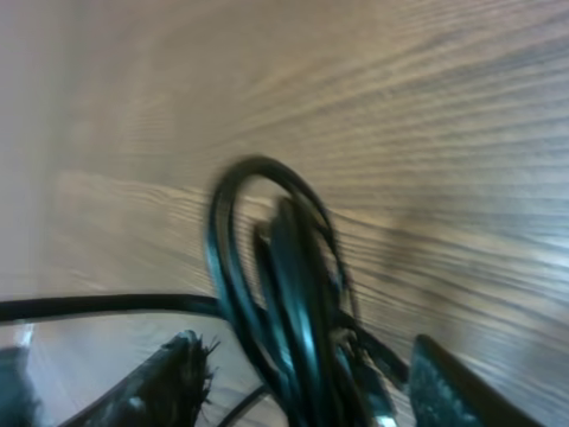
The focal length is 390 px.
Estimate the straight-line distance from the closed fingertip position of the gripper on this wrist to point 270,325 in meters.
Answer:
0.012

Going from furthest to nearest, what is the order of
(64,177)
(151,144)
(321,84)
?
(64,177)
(151,144)
(321,84)

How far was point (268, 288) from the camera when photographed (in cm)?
9.9

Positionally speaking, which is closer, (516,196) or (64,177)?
(516,196)

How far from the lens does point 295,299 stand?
9.5 centimetres

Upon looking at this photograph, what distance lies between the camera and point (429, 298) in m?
0.223

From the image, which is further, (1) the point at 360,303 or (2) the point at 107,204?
(2) the point at 107,204

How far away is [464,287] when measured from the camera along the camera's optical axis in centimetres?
20.8

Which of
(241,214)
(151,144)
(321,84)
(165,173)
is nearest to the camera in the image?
(321,84)

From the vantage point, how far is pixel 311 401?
8.9 centimetres

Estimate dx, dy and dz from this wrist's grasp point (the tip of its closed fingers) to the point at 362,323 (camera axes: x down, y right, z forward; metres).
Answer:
(0.039, 0.045, 0.159)

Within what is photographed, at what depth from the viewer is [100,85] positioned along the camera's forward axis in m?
0.685

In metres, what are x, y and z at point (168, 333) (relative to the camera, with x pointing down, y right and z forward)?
(0.130, -0.124, 0.426)

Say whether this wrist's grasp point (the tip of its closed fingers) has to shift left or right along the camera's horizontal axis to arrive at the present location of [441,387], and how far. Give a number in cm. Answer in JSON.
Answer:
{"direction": "right", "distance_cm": 2.3}

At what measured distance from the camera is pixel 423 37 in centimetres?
24.5

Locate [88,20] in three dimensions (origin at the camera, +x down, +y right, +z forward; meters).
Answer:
(-0.385, -0.390, 0.791)

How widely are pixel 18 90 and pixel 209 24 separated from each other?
22.58 inches

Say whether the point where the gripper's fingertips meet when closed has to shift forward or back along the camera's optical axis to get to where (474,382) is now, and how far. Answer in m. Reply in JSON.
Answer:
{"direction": "back", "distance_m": 0.027}

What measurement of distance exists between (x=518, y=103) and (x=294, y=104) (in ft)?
0.581

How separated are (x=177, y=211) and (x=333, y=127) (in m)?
0.228

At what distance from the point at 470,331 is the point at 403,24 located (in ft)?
0.666

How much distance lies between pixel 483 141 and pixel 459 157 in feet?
0.050

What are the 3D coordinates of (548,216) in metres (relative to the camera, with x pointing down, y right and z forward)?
(0.002, 0.132, 0.183)

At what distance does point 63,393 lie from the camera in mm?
630

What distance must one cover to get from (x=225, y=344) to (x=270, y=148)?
0.181 metres

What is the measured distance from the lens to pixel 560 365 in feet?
0.565

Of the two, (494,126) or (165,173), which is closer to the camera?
(494,126)
